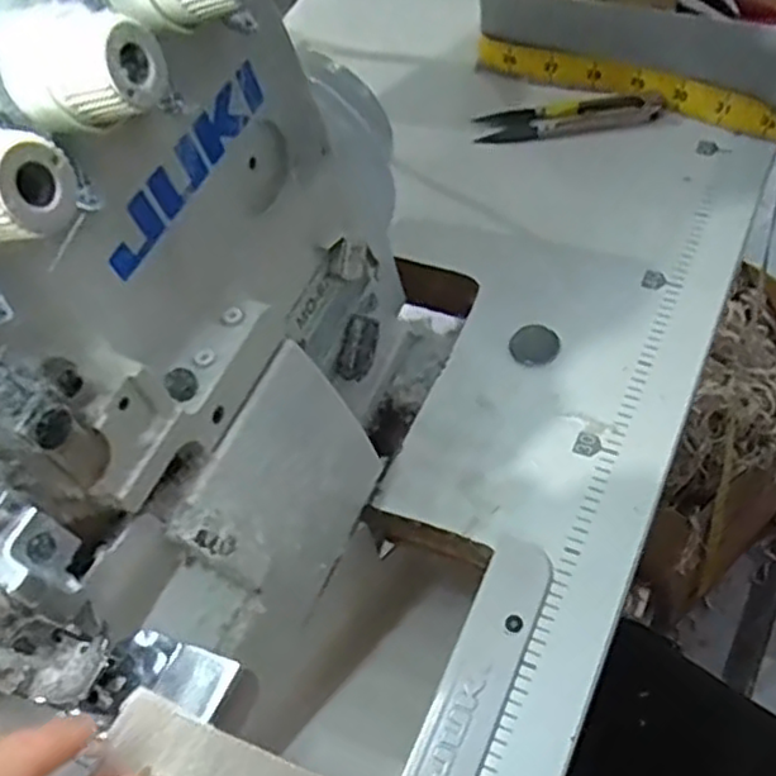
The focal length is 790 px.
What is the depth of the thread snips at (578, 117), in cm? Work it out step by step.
Edges: (474, 139), (661, 112)
Physical size ~ 10.7 cm
Size in the image = sqrt((661 - 474)**2 + (139 - 112)**2) = 189 px
Depth = focal length * physical size / size in the image = 790 * 10.7 / 189 = 44.7 cm
